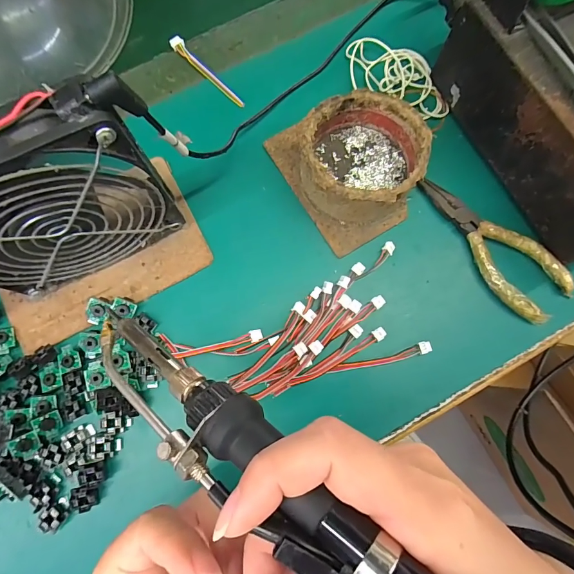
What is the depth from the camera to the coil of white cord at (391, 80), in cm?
29.0
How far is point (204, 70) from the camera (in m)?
0.29
